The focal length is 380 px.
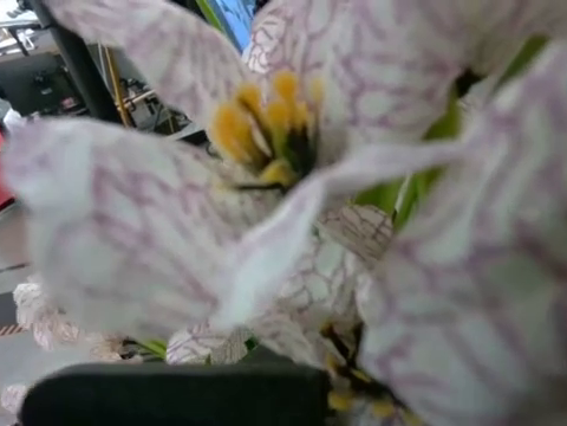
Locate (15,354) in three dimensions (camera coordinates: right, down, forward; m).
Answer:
(-1.471, 0.781, 2.243)

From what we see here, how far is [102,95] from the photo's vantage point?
79.8 cm

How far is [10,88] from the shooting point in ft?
10.388

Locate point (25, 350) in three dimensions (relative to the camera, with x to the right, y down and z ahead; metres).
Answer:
(-1.426, 0.765, 2.249)

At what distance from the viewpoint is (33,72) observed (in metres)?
3.224

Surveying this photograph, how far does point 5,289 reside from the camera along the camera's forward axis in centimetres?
301.9

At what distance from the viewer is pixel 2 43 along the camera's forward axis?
424.0cm

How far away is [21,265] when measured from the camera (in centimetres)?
328.2

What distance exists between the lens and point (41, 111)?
329.2 centimetres

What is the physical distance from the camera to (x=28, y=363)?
2129 millimetres

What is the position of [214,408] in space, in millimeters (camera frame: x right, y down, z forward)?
(-6, 19, 37)

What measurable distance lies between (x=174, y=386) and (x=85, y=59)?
2.876ft

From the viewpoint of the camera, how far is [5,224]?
449.3 cm
